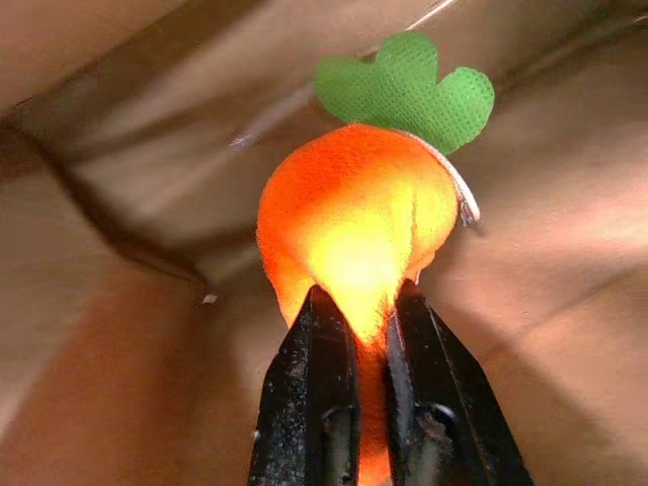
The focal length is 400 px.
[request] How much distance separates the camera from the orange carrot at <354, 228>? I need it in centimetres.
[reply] 8.2 centimetres
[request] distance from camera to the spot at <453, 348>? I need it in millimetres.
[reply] 74 millimetres
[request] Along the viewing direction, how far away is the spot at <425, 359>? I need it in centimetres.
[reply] 7.1 centimetres
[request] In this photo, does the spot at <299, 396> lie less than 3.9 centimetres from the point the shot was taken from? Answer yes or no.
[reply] No
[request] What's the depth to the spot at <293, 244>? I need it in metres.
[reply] 0.090 metres
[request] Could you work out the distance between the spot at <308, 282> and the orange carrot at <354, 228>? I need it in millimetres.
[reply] 18 millimetres
